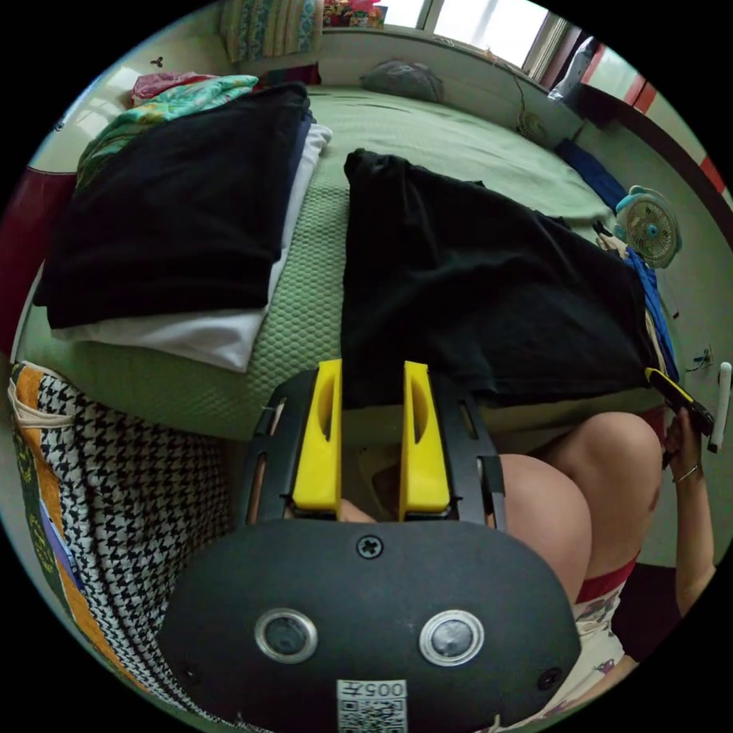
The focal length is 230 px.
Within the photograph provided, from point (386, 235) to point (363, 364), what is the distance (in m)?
0.135

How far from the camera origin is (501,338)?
0.208 meters

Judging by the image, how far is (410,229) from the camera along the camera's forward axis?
20.5 centimetres

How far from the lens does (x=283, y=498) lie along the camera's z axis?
0.201ft

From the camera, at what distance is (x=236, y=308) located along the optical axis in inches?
6.62

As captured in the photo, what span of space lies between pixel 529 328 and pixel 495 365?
0.234 feet

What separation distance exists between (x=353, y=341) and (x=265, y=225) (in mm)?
135

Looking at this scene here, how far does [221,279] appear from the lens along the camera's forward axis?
153 mm

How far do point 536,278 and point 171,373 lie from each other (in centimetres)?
42.8

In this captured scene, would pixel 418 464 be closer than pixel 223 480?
Yes

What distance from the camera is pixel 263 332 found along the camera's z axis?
0.185 metres

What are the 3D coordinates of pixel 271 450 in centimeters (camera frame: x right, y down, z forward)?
(-3.5, 3.0, 7.4)

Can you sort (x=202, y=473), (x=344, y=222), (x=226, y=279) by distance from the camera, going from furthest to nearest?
(x=202, y=473) → (x=344, y=222) → (x=226, y=279)

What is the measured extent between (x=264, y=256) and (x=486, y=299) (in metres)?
0.221

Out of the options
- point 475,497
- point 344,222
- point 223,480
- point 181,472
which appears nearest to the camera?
point 475,497

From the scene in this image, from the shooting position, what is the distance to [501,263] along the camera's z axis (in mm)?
215

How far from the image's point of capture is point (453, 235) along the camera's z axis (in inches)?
8.92

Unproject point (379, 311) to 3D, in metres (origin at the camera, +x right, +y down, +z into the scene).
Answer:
(0.011, -0.049, 0.194)

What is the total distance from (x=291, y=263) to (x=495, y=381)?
0.236m

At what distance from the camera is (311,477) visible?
0.067 metres

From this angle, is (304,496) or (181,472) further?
(181,472)

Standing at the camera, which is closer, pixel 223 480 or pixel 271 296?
pixel 271 296

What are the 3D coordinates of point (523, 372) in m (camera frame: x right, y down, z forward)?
(0.169, 0.005, 0.207)
